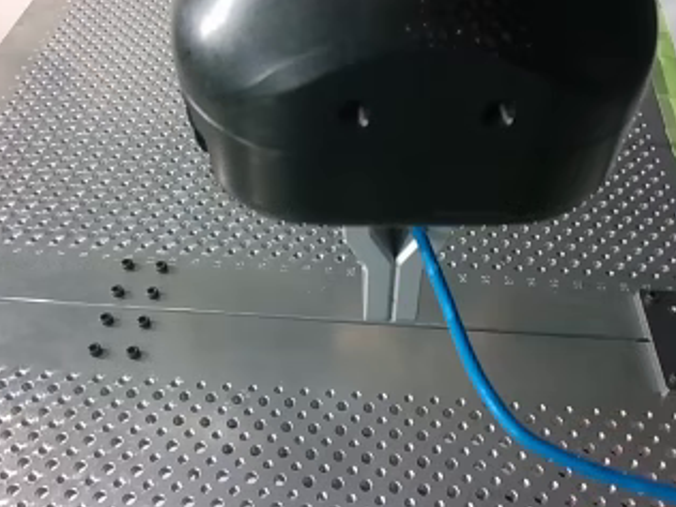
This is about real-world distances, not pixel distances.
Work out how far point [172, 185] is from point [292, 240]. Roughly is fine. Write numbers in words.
fourteen centimetres
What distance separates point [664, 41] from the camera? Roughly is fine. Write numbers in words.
eighty-five centimetres
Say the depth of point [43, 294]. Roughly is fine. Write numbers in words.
fifty-five centimetres
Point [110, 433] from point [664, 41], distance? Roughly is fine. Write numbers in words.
eighty centimetres
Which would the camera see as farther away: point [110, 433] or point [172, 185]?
point [172, 185]
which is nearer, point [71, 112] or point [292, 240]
point [292, 240]
